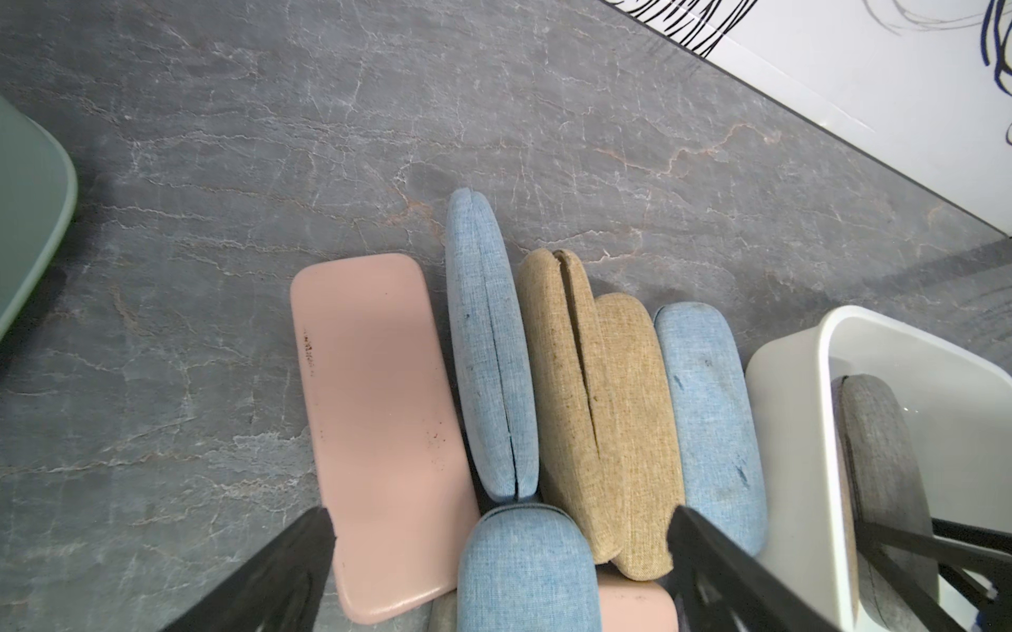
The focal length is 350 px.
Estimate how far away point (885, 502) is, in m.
0.252
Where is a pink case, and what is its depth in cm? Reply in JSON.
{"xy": [388, 444], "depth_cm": 17.3}
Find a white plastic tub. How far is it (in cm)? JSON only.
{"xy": [803, 541], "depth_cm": 21.1}
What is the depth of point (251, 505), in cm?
17.6
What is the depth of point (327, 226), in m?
0.221
